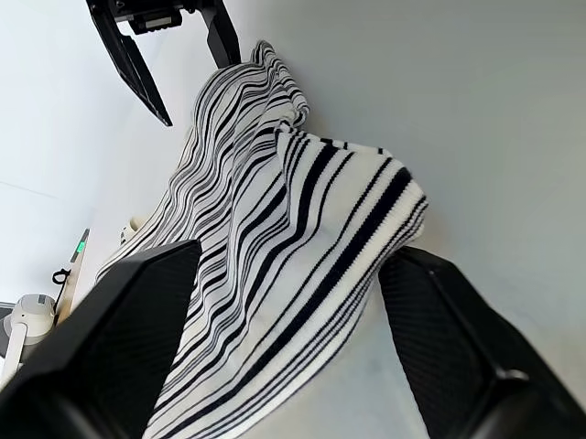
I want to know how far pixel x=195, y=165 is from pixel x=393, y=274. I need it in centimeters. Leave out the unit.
21.6

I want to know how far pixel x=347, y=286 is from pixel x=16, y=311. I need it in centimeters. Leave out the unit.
75.8

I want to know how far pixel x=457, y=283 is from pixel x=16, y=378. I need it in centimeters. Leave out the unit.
8.5

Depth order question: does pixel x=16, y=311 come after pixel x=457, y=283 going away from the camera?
Yes

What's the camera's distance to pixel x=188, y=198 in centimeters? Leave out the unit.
24.2

